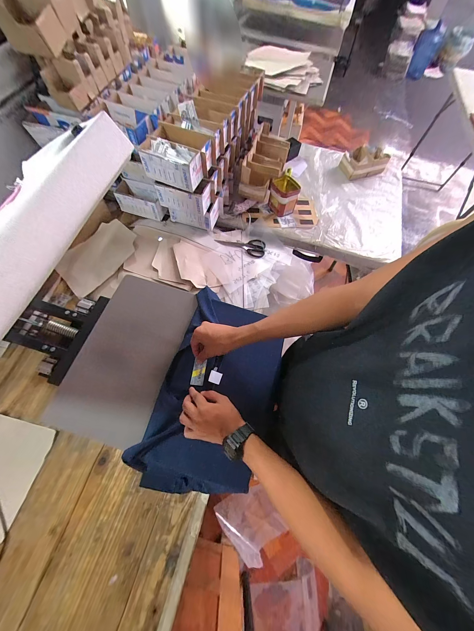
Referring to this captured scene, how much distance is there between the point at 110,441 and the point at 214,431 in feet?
0.776

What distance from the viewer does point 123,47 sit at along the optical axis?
804mm

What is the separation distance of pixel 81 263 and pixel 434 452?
3.147 ft

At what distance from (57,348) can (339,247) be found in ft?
3.045

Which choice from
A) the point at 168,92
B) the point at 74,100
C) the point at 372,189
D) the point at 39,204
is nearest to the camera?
the point at 39,204

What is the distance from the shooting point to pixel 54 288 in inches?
30.48

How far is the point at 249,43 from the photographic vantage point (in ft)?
4.476

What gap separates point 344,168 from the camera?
1004 mm

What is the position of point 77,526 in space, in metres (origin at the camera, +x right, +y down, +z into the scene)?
(-0.359, 0.480, 0.510)

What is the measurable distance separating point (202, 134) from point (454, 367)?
2.727 feet

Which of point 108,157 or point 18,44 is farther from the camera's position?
point 18,44

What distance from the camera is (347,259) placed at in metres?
0.824

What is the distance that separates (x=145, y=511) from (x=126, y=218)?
91.8cm

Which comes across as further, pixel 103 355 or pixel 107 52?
pixel 107 52

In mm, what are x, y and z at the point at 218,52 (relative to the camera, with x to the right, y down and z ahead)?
(-110, -1581, 1408)

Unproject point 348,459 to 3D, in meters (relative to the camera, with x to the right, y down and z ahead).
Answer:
(0.119, 0.154, 0.234)

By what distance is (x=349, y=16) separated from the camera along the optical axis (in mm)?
1142

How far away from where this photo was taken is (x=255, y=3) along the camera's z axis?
1.320 metres

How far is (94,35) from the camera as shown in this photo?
28.29 inches

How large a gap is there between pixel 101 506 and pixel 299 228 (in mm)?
999

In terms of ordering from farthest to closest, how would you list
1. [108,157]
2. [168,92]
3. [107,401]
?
[168,92] → [107,401] → [108,157]

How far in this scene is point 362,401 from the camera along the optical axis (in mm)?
236

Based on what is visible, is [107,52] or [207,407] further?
[107,52]
